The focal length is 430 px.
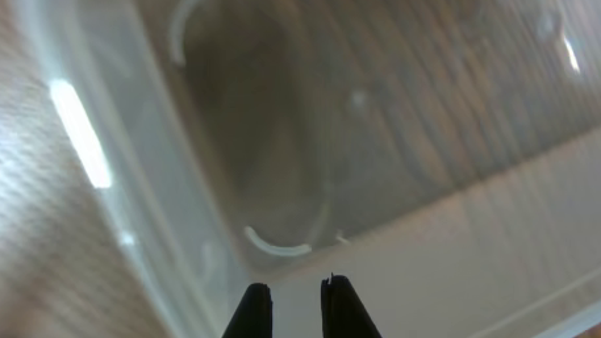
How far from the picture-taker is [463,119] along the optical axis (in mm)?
242

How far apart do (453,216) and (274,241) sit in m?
0.115

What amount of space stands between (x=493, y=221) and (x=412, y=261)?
0.062 metres

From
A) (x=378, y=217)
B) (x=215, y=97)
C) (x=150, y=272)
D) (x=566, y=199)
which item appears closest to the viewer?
(x=215, y=97)

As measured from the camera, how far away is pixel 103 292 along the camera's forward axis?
217mm

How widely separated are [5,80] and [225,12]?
0.303ft

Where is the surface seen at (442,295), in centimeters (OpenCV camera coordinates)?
(9.6, 8.5, 28.9)

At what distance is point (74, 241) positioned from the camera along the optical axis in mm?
204

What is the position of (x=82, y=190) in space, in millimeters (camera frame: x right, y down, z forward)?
(-98, 9, 196)

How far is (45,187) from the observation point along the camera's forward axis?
0.191 m

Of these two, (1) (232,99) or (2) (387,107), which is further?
(2) (387,107)

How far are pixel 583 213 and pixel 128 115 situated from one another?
307 mm

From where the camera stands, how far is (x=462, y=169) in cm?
25.5

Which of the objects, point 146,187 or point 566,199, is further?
point 566,199

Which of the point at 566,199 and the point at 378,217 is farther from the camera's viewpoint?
the point at 566,199

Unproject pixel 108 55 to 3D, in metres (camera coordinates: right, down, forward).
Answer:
(-0.080, -0.048, 0.179)

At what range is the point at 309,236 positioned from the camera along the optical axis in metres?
0.240

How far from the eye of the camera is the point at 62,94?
0.179 m

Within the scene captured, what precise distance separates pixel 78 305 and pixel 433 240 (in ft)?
0.659

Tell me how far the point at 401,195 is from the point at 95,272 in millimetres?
166

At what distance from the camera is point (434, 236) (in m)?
0.267

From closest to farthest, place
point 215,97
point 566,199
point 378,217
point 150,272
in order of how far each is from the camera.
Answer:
point 215,97 → point 150,272 → point 378,217 → point 566,199

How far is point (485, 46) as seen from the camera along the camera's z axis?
22.8 centimetres
